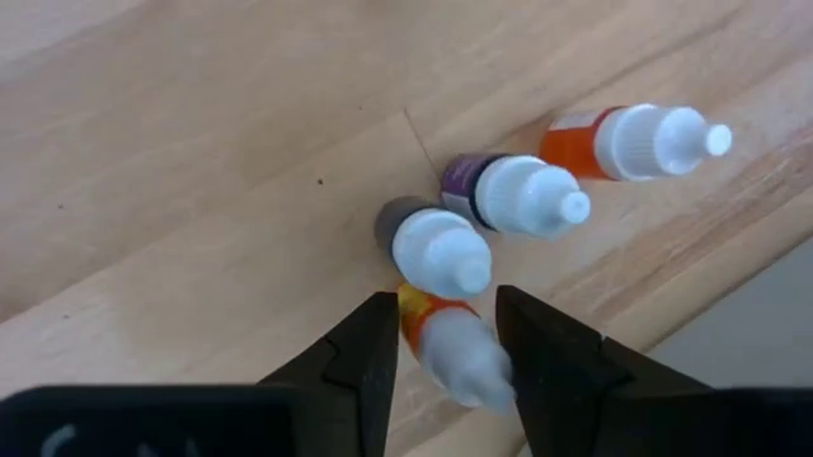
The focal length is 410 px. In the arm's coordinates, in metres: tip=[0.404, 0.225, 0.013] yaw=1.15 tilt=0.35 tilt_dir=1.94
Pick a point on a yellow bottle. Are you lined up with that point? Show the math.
Yellow bottle: at (452, 345)
Where the gripper would land: (448, 300)
Gap right in the image ≈ -0.006 m
Gap up in the image ≈ -0.003 m
Image right, in the arm's axes = (cos(yaw), sin(yaw)) = (cos(1.15), sin(1.15)) = (0.408, 0.913)
Image up, in the arm's axes = (-sin(yaw), cos(yaw)) = (-0.913, 0.408)
Move = gap right × image right + gap up × image up = -0.006 × (0.408, 0.913) + (-0.003) × (-0.913, 0.408) = (0.000, -0.007) m
Target = tip + move = (0.404, 0.225) + (0.000, -0.007) = (0.404, 0.218) m
Distance to move = √(0.000² + (-0.007)²) = 0.007 m
Lined up (within 0.02 m)? 0.007 < 0.02, so yes
